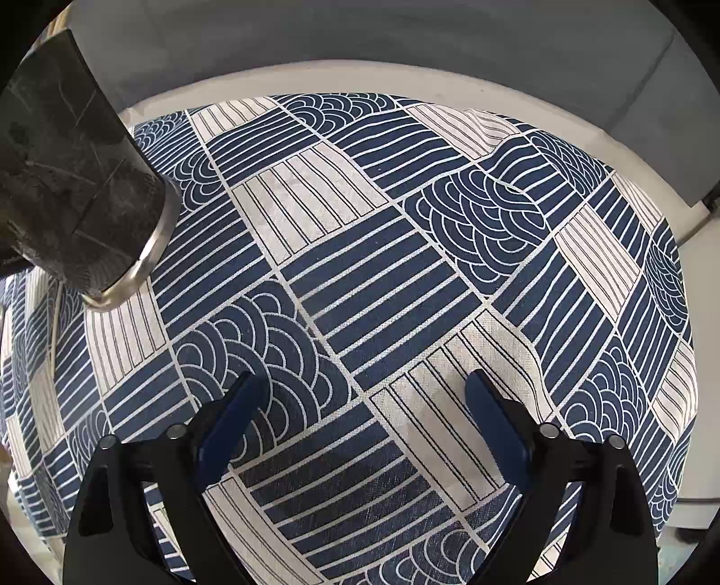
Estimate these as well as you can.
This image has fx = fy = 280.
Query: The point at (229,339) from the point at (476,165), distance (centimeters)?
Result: about 18.5 centimeters
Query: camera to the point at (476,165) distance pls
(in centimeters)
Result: about 16.1 centimeters
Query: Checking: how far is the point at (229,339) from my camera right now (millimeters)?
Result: about 124 millimeters
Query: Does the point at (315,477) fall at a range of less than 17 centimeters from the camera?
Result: yep
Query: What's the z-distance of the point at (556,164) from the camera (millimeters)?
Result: about 166 millimeters
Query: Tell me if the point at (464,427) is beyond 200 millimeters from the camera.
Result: nope
